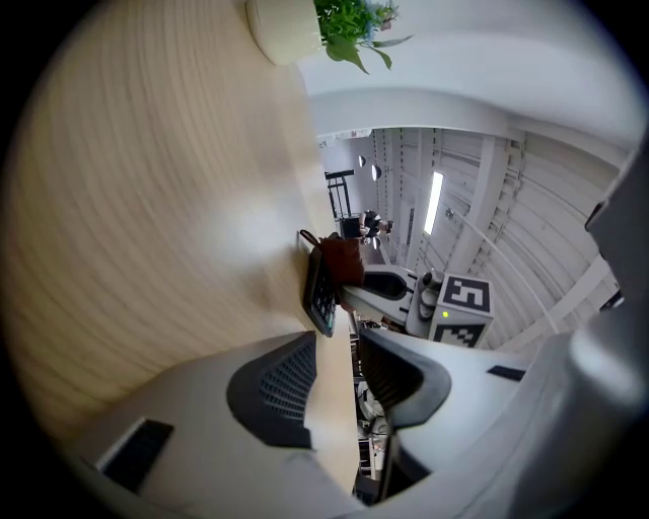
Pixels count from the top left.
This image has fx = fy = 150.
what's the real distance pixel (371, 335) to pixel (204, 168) About 5.6 inches.
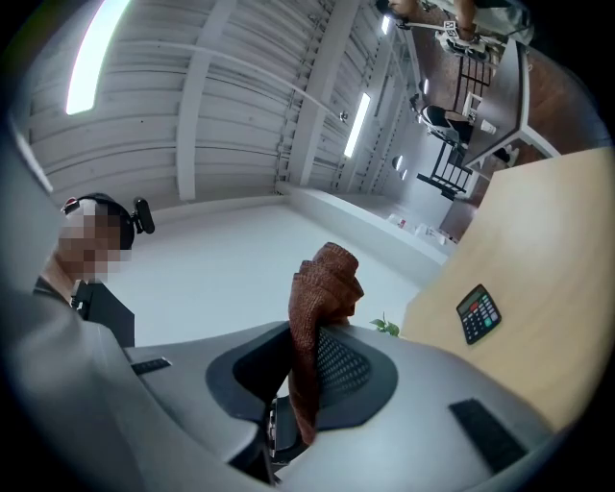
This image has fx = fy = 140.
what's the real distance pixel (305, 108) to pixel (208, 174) About 68.1 inches.
